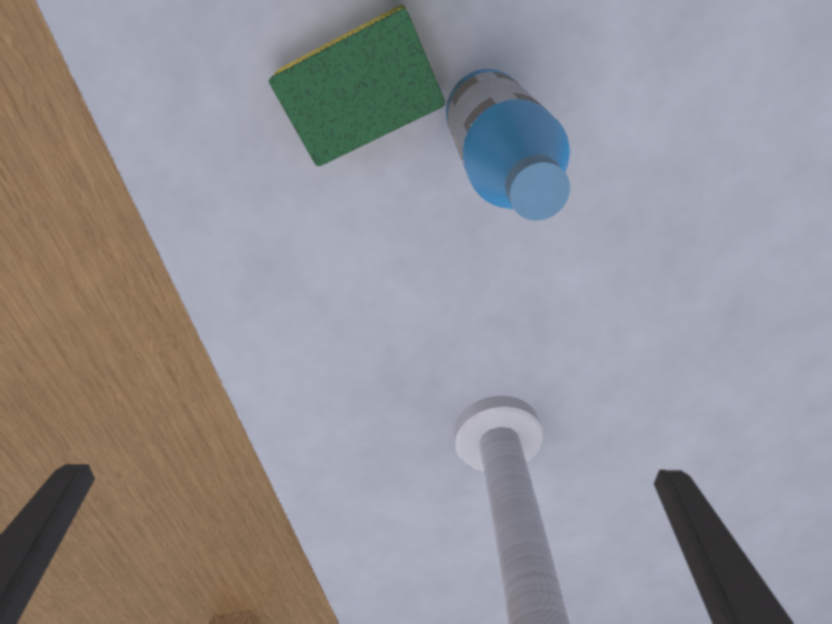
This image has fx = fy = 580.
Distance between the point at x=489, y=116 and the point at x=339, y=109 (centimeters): 12.1 cm
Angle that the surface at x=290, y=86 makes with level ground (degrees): 0 deg
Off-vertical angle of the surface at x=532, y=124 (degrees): 26 deg
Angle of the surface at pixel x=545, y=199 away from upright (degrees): 90 deg
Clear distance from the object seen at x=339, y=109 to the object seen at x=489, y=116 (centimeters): 0.7 cm
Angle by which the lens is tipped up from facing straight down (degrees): 32 deg
